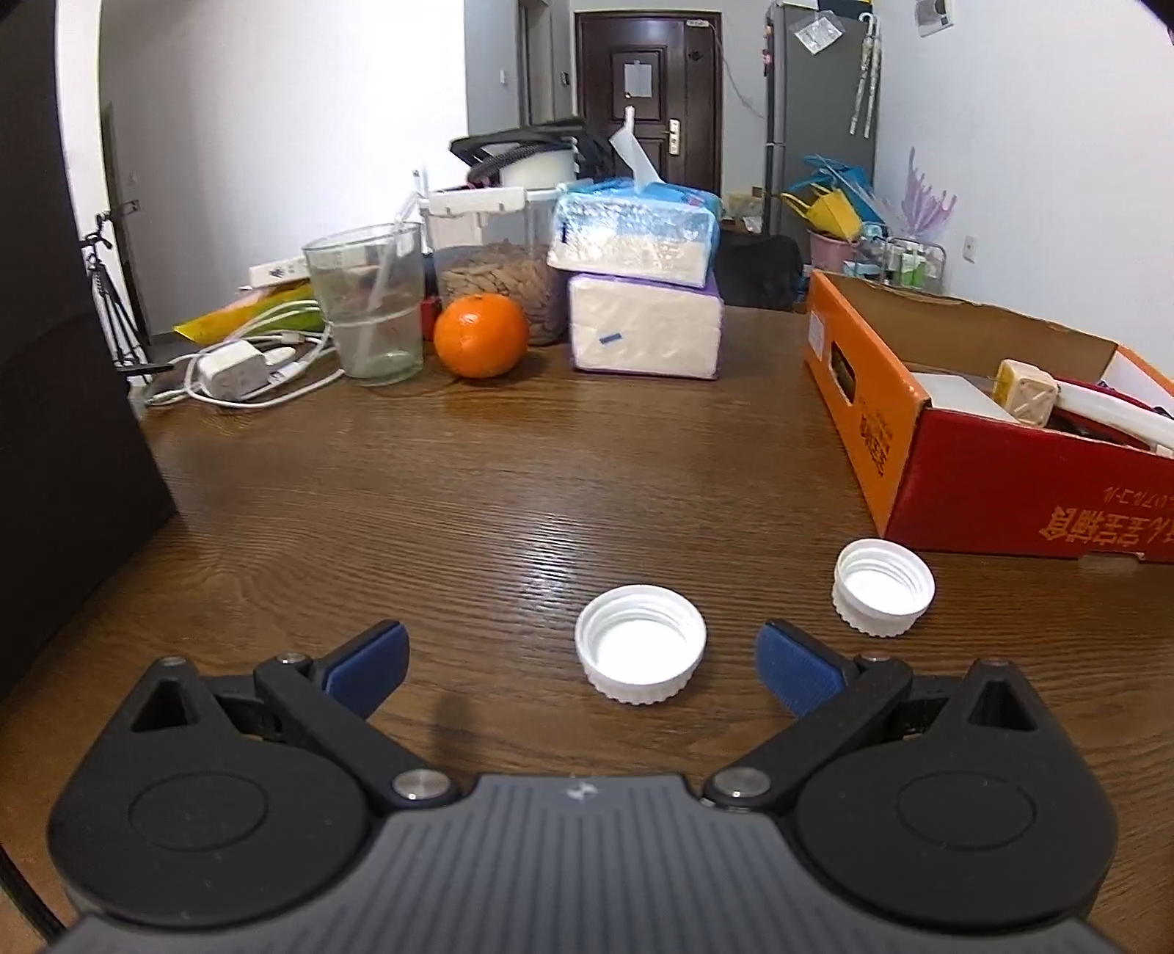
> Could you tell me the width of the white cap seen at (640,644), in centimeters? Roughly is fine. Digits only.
4
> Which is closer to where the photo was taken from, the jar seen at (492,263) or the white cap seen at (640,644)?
white cap
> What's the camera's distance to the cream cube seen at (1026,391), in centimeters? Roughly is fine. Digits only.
29
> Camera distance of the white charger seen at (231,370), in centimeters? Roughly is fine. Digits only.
35
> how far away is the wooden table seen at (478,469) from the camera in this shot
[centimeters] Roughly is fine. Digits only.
28
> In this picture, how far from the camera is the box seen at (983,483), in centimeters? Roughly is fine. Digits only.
19
